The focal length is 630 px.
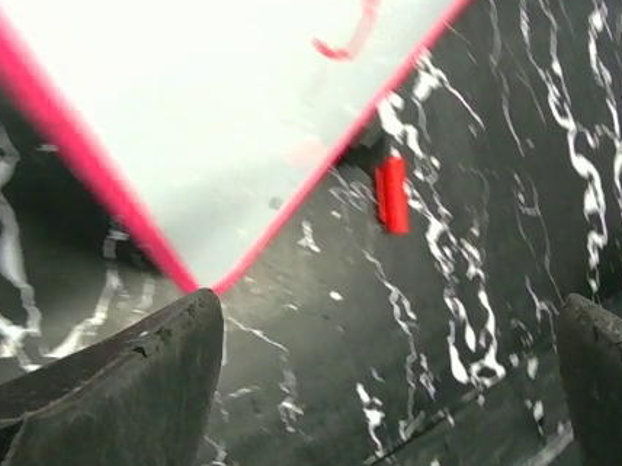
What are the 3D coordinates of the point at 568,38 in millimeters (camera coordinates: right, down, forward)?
(176, -133, 408)

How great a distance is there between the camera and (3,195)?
0.27 meters

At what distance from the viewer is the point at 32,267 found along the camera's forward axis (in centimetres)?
27.2

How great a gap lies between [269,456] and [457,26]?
0.26 metres

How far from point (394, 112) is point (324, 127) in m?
0.10

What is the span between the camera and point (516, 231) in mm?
393

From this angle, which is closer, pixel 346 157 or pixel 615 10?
pixel 346 157

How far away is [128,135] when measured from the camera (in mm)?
157

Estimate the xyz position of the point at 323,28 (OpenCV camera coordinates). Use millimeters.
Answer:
(5, -66, 202)

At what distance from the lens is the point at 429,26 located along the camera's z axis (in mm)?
303

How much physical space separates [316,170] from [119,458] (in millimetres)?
198

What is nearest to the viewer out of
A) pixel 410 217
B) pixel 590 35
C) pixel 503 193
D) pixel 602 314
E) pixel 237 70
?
pixel 602 314

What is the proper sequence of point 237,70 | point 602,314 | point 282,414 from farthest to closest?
point 282,414, point 237,70, point 602,314

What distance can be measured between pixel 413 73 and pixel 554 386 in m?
0.23

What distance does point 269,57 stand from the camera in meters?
0.19

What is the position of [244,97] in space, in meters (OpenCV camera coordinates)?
(-0.019, -0.040, 0.190)

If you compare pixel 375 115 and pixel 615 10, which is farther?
pixel 615 10

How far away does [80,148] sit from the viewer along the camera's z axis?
145mm

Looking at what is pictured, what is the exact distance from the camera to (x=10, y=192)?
267mm

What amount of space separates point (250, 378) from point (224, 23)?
0.654 ft

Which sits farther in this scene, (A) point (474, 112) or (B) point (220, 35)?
(A) point (474, 112)

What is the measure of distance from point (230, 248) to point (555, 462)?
303 millimetres

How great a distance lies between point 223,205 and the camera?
0.731 feet
